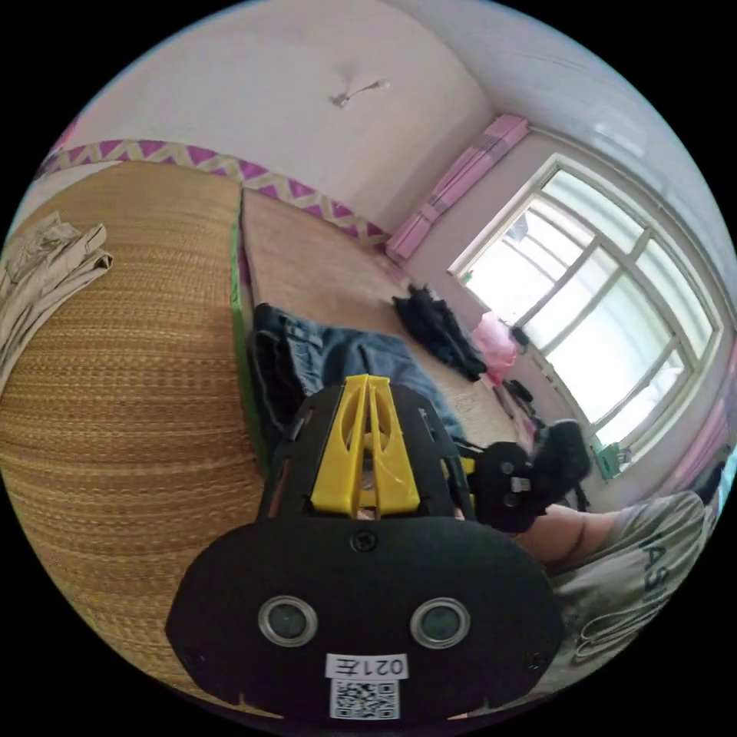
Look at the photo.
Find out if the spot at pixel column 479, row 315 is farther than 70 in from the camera yes
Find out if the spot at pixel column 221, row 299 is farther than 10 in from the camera yes
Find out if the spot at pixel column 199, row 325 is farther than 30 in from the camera no
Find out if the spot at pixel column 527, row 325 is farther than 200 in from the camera no
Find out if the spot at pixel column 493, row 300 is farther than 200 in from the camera no
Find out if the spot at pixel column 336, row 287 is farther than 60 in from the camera no
